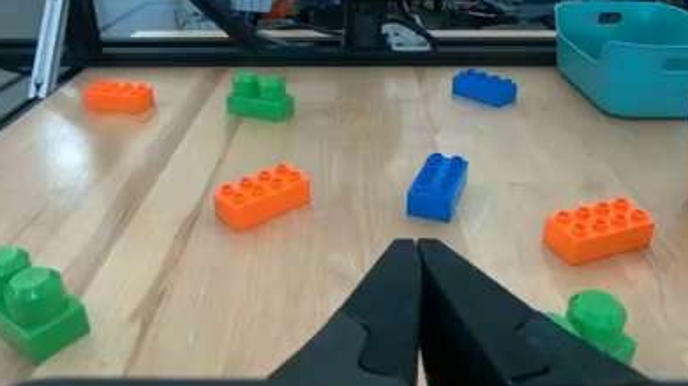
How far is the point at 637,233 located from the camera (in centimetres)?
36.2

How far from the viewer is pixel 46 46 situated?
641mm

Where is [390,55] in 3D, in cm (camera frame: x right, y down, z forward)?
(5.8, -17.1, 69.8)

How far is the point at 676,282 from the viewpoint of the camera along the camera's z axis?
342 millimetres

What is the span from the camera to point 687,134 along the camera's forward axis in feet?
1.70

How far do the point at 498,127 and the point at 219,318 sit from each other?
0.33 m

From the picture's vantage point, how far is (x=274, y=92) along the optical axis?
551 millimetres

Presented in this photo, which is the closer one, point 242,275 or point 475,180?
point 242,275

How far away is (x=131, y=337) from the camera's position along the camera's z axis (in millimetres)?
308

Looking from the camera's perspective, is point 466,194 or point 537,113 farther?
point 537,113

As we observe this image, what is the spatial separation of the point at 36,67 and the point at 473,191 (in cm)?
50.2

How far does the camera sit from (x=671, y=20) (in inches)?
24.86

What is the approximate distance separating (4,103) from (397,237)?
481 millimetres

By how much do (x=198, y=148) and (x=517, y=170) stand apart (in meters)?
0.28

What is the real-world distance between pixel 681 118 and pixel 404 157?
28.9 centimetres

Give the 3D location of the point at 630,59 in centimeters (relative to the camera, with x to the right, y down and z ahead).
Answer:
(26.5, -12.4, 51.1)

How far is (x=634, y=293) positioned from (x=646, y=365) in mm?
58

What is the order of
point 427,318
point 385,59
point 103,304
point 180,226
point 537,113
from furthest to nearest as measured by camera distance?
1. point 385,59
2. point 537,113
3. point 180,226
4. point 103,304
5. point 427,318

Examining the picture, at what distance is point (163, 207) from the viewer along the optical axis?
16.58 inches

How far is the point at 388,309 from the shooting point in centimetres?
7.5

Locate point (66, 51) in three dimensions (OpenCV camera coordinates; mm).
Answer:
(-342, -174, 701)

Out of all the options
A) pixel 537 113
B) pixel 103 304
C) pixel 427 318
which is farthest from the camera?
pixel 537 113

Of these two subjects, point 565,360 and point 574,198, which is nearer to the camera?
point 565,360
